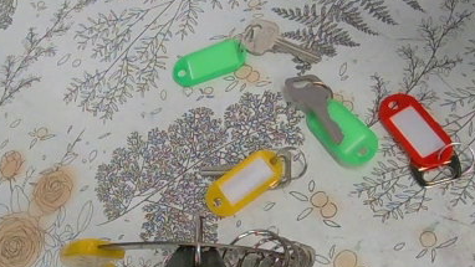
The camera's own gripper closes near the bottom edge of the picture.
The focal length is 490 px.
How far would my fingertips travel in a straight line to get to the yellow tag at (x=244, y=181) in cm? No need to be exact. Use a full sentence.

The yellow tag at (x=244, y=181) sits 13 centimetres from the gripper's fingertips.

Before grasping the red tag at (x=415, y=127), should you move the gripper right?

Yep.

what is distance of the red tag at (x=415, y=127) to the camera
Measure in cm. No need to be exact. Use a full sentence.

The red tag at (x=415, y=127) sits 26 centimetres from the camera.

